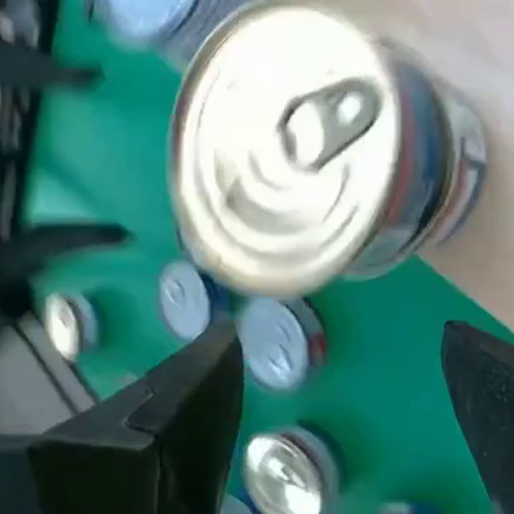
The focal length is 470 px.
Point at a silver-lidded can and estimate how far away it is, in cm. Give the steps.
Location: (290, 473)
Opposite edges: (243, 469), (339, 469)
Apparent span = 339 - 243 = 96 px
Actual span: about 8.8 cm
Depth = focal length * actual span / apparent span = 470 * 8.8 / 96 = 43.1 cm
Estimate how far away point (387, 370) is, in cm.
37.6
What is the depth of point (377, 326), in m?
0.38
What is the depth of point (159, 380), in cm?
7.4
